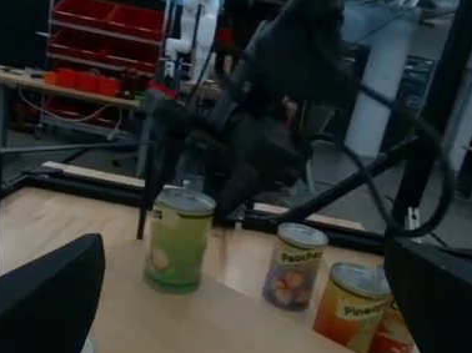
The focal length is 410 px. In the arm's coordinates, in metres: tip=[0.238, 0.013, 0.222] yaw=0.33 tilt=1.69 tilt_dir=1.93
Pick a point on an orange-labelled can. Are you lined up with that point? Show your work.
Orange-labelled can: pixel (355, 298)
Spot straight below the gripper: below the image
Error right in the image ≈ 0.164 m
Error up in the image ≈ 0.285 m
Image right, in the arm's axes = (cos(yaw), sin(yaw)) = (cos(0.33), sin(0.33)) = (0.946, 0.324)
Image up, in the arm's axes = (-sin(yaw), cos(yaw)) = (-0.324, 0.946)
Move = error right · image right + error up · image up = 0.164 · (0.946, 0.324) + 0.285 · (-0.324, 0.946) = (0.063, 0.323) m
Goal = tip + move = (0.238, 0.013) + (0.063, 0.323) = (0.301, 0.336) m
Distance to move = √(0.063² + 0.323²) = 0.329 m
Lined up (within 0.02 m)? 0.329 ≥ 0.02, so no
